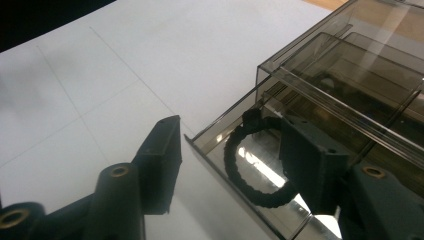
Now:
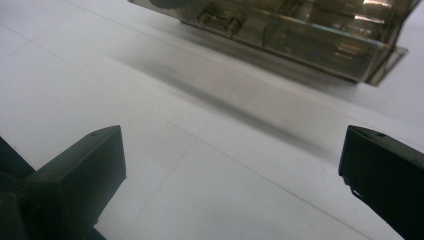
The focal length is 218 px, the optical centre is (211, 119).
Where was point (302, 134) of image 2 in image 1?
out of view
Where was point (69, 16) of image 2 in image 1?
[126, 89]
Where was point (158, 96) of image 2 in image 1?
out of view
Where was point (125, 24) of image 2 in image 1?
[184, 120]
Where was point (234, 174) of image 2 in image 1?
out of view
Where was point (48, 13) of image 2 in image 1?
[106, 79]
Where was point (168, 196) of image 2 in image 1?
out of view
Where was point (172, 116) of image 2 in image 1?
out of view
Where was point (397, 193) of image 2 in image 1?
on the gripper
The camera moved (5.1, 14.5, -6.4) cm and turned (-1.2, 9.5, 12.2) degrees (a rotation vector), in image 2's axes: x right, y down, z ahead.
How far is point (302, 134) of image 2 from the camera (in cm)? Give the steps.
Same point in image 1: out of view, so can't triangulate
Depth by eye ≈ 20.0 cm
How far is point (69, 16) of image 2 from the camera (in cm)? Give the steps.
Same point in image 1: (126, 89)
Lens distortion: small
With the camera's turn undone = (126, 89) rotated by (1.2, -9.5, -12.2) degrees = (75, 106)
Shift in y = 106 − 16 = 90 px
Pixels from centre = 106 − 119 = -13 px
Depth = (focal length × move down − pixels from centre × move ahead) / shift = (218 × 14.5 − (-13) × (-6.4)) / 90 = (3161 − 83.2) / 90 = 3077.8 / 90 = 34.2 cm
